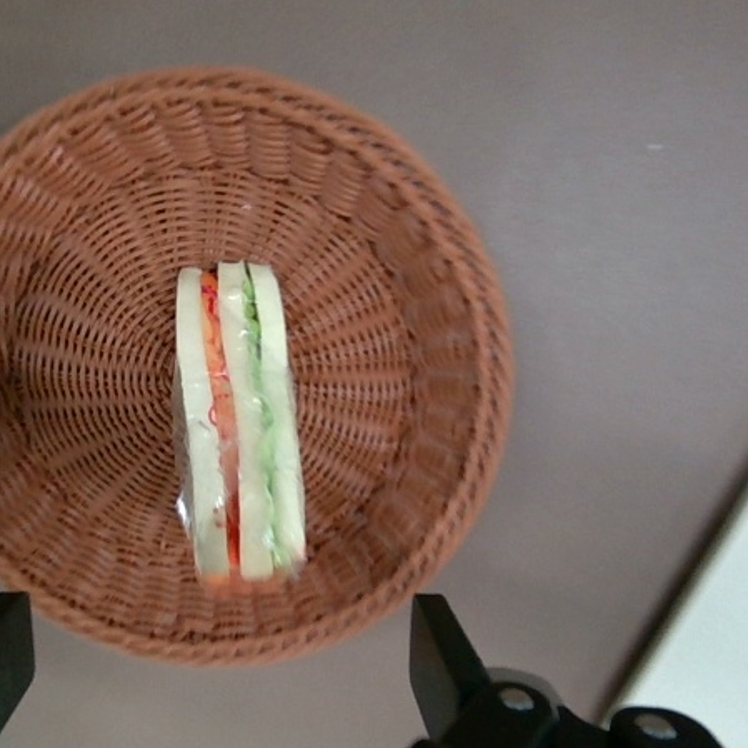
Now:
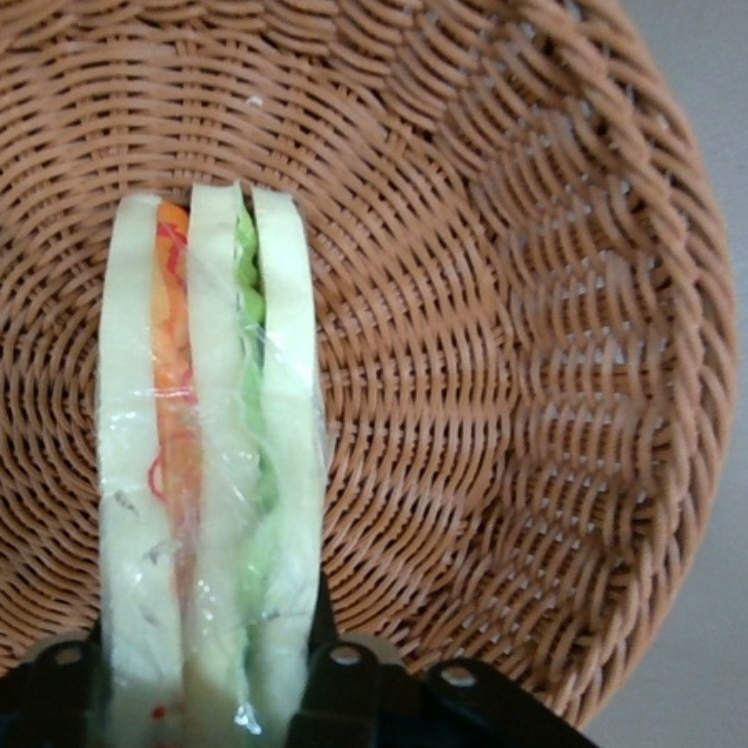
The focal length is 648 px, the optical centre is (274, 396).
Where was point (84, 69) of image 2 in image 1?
[150, 196]
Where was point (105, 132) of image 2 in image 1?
[164, 230]
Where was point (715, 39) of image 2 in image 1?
[513, 150]
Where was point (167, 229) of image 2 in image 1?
[206, 288]
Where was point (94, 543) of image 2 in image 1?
[167, 466]
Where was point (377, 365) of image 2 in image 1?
[326, 351]
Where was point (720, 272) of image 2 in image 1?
[493, 293]
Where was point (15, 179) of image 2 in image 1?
[115, 259]
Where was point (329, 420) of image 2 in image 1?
[299, 384]
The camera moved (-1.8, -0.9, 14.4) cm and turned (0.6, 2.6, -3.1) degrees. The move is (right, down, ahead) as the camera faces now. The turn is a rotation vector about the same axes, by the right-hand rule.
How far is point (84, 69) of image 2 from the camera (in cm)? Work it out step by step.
In image 1: (150, 196)
Lens distortion: small
Corrected for the turn = (150, 196) rotated by (-0.6, -2.6, 3.1) degrees = (131, 194)
Parallax in y = 194 - 69 = 125 px
Pixels from centre = 194 - 396 = -202 px
Depth = (focal length * move down - pixels from centre * move ahead) / parallax = (648 * (-0.9) - (-202) * 14.4) / 125 = (-583.2 - (-2908.8)) / 125 = 2325.6 / 125 = 18.6 cm
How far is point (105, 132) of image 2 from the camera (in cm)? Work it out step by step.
In image 1: (164, 230)
Lens distortion: small
Corrected for the turn = (164, 230) rotated by (-0.6, -2.6, 3.1) degrees = (143, 229)
Parallax in y = 229 - 132 = 97 px
Pixels from centre = 229 - 396 = -167 px
Depth = (focal length * move down - pixels from centre * move ahead) / parallax = (648 * (-0.9) - (-167) * 14.4) / 97 = (-583.2 - (-2404.8)) / 97 = 1821.6 / 97 = 18.8 cm
